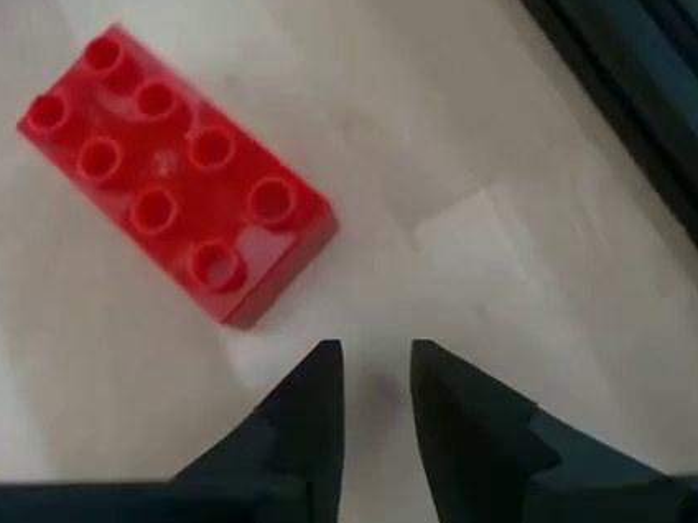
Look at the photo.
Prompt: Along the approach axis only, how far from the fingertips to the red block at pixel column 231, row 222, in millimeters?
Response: Roughly 8 mm.

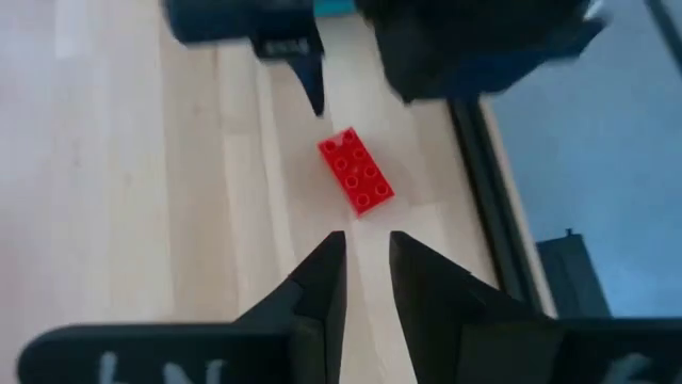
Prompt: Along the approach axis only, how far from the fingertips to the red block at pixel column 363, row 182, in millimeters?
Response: Roughly 162 mm.

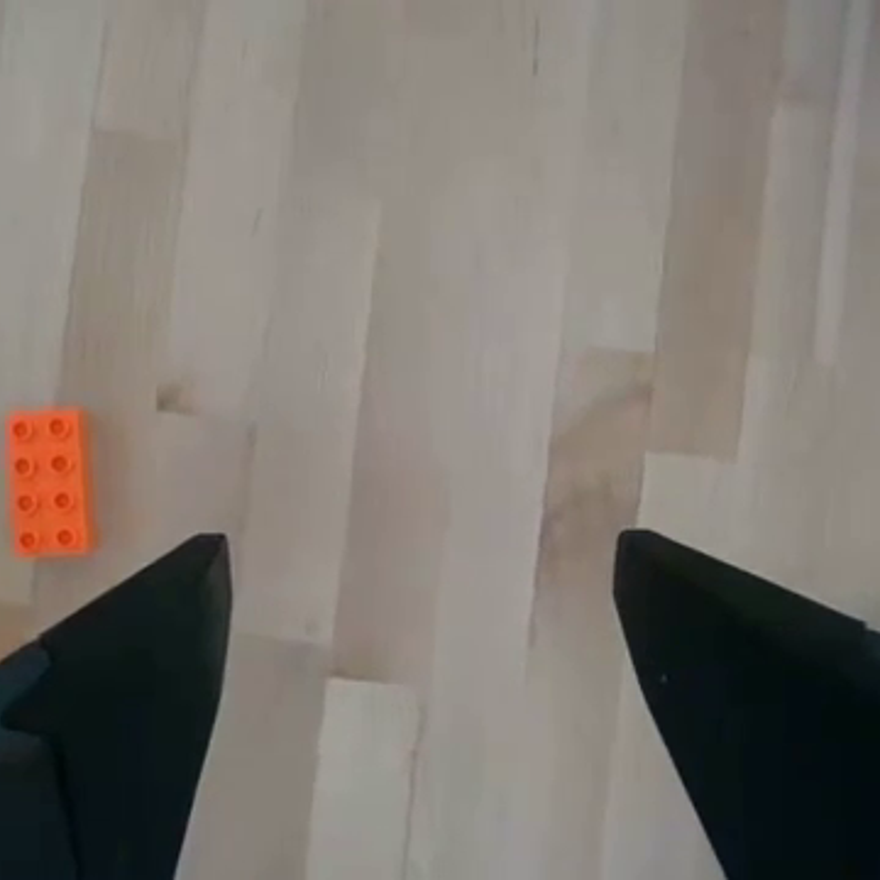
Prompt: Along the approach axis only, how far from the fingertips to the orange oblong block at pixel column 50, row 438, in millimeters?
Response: Roughly 232 mm.

